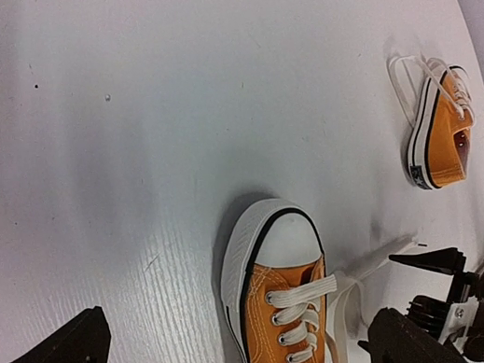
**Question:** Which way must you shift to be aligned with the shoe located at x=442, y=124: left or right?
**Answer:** Right

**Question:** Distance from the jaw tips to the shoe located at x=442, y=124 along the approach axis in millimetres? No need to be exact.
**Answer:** About 273 millimetres

